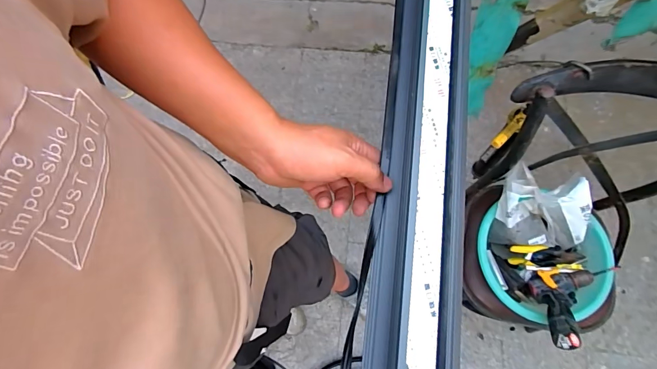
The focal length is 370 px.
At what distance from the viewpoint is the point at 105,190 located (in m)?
0.20

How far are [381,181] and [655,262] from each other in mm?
1680

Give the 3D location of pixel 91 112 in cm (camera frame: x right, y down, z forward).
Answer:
(-12.9, -3.9, 20.2)

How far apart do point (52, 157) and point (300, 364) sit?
1.34 metres

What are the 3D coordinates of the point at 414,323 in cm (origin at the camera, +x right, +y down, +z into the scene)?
(6.9, 11.1, 29.7)

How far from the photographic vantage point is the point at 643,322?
137.2 centimetres

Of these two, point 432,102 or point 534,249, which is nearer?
point 432,102

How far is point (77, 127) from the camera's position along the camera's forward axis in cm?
18.9

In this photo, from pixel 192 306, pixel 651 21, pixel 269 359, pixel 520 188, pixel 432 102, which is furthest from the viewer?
pixel 269 359

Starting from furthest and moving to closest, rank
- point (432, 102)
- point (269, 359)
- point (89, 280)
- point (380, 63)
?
point (380, 63) > point (269, 359) > point (432, 102) > point (89, 280)

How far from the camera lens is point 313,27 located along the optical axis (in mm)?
1743

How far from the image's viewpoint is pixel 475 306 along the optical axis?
1.01 metres

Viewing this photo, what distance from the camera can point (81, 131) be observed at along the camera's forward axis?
0.628 feet

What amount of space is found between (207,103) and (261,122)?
5.3cm

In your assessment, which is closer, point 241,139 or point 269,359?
point 241,139

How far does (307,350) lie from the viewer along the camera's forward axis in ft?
4.44

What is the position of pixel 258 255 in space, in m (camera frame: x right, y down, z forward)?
(-0.101, 0.102, 0.537)

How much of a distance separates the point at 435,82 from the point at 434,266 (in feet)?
0.57

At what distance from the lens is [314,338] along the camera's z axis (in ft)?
4.49

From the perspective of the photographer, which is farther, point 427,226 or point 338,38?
point 338,38

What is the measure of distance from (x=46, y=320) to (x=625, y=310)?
1.78 m

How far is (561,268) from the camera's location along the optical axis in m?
0.93

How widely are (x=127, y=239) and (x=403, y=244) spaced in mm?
257
